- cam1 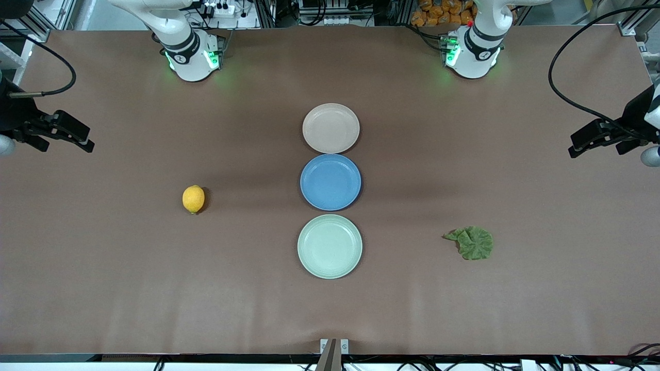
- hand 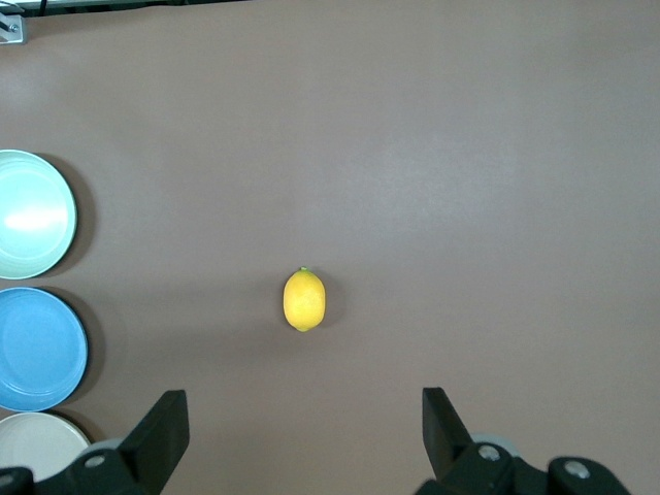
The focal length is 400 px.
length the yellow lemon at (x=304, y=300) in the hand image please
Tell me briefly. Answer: 9.2 centimetres or so.
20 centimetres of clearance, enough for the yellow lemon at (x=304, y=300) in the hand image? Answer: yes
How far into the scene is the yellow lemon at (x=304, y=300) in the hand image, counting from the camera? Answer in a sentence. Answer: I'd say 55.5 centimetres.
